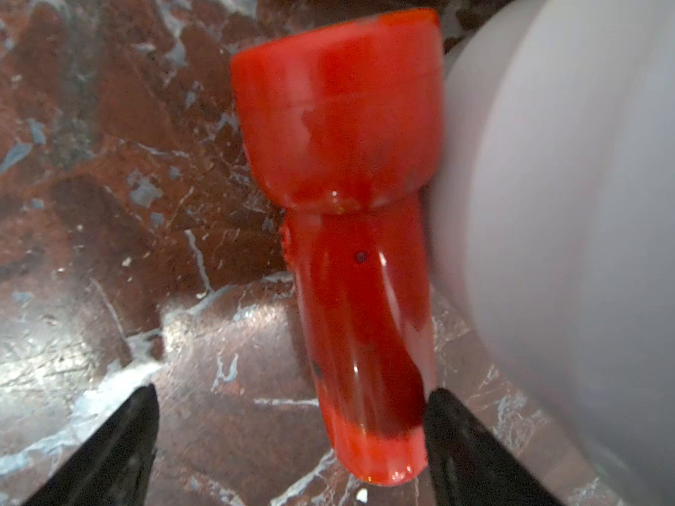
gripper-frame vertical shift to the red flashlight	Up by 41 millimeters
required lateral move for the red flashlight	Right
